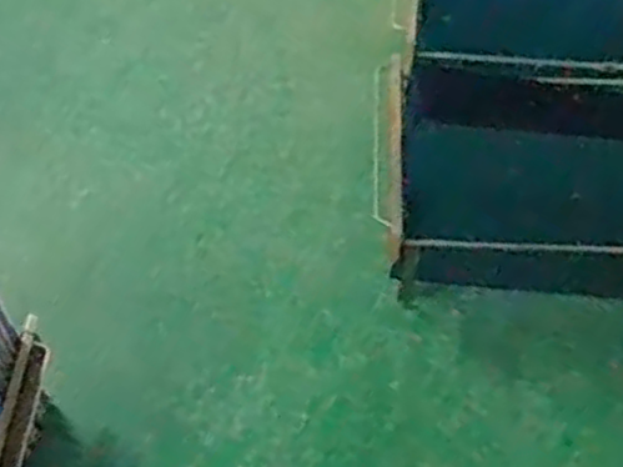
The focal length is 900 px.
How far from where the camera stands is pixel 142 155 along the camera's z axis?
1.972 meters

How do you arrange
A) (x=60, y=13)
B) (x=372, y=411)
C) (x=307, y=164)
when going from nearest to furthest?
(x=372, y=411) < (x=307, y=164) < (x=60, y=13)

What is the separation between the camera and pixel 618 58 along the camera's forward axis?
197.5 cm

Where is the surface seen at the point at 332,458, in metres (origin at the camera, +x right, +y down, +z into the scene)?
(0.034, 0.392, 1.534)

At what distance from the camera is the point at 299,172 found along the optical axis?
1.908m

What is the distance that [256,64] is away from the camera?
2.133m

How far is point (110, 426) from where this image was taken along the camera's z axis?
157.0cm

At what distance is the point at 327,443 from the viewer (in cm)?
155.2

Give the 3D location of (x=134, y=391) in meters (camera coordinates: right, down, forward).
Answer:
(-0.328, 0.291, 1.608)

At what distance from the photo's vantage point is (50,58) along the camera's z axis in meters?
2.196

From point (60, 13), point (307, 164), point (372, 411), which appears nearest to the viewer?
point (372, 411)

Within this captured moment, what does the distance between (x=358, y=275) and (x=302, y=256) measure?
118 mm

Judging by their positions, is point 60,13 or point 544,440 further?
point 60,13

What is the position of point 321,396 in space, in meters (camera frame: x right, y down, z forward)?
(0.015, 0.297, 1.614)

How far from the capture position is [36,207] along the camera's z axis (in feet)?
6.157

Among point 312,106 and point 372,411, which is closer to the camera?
point 372,411

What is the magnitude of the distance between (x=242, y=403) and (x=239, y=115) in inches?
28.12

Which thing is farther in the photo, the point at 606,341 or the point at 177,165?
the point at 177,165

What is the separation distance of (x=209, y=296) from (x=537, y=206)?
63.9 centimetres

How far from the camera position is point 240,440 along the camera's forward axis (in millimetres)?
1548

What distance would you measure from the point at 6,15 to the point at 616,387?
167.9 centimetres

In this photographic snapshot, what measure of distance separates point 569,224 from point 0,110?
127.2cm

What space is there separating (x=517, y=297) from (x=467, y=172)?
252 mm
